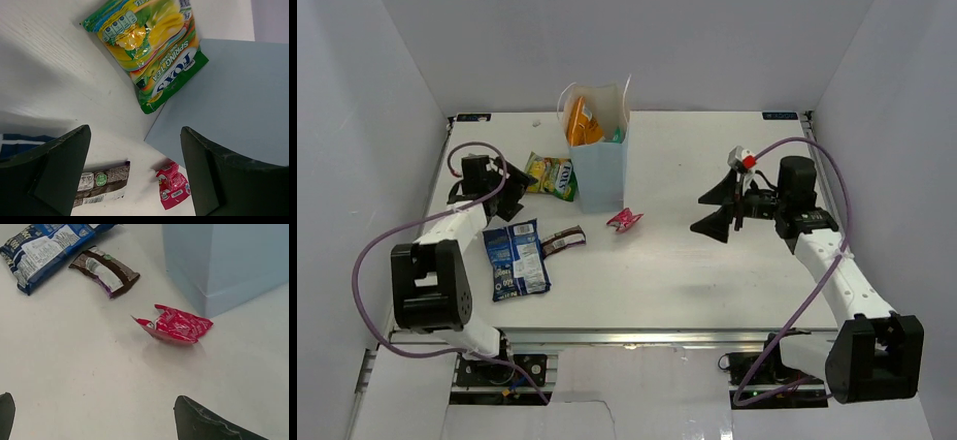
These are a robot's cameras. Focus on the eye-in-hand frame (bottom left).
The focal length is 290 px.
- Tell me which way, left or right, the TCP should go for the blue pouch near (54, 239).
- Left.
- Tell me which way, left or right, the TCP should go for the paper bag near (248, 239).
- Right.
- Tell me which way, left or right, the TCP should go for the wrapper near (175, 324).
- Right.
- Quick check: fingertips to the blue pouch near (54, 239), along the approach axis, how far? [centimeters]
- About 40.7 cm.
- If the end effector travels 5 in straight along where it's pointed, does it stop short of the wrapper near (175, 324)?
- Yes.
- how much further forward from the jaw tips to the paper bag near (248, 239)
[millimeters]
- About 208 mm.
